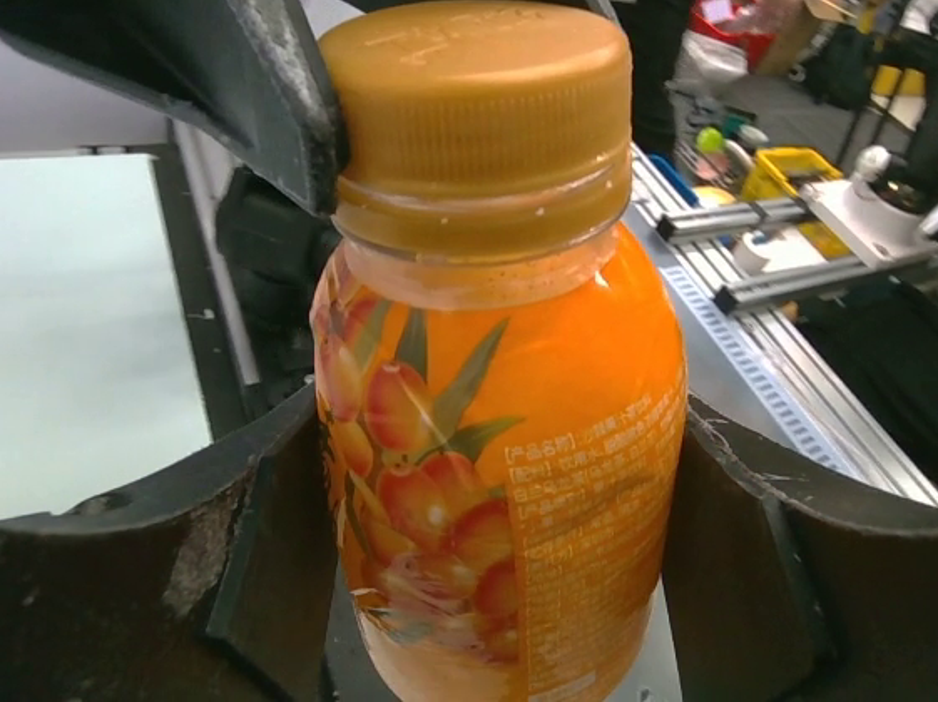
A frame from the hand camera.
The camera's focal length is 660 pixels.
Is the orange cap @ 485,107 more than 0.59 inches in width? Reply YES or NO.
YES.
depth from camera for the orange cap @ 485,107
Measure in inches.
2.8 inches.
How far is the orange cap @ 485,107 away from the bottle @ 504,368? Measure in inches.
1.3 inches.
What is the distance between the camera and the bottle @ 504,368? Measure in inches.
3.3 inches.
